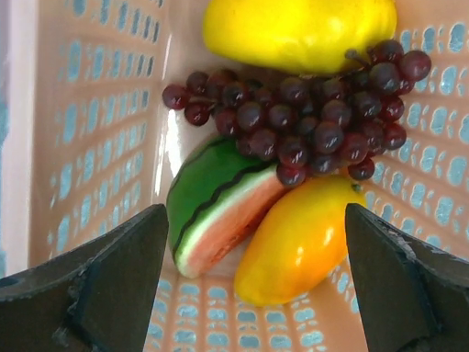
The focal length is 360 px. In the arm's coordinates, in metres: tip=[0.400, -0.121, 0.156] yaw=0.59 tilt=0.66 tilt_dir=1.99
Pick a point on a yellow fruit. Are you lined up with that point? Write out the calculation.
Yellow fruit: at (292, 19)
Where the gripper would land, going straight down: (238, 163)
Offset right in the picture ≈ 0.032 m
Offset up in the picture ≈ 0.086 m
Picture right, in the arm's axes = (cos(yaw), sin(yaw)) = (cos(0.59), sin(0.59)) = (0.831, 0.556)
Picture up, in the arm's axes = (-sin(yaw), cos(yaw)) = (-0.556, 0.831)
Move = offset right × picture right + offset up × picture up = 0.032 × (0.831, 0.556) + 0.086 × (-0.556, 0.831) = (-0.021, 0.089) m
New position = tip + move = (0.400, -0.121) + (-0.021, 0.089) = (0.379, -0.032) m
Distance to move = √((-0.021)² + 0.089²) = 0.091 m
Lined up (within 0.02 m)? 0.091 ≥ 0.02, so no
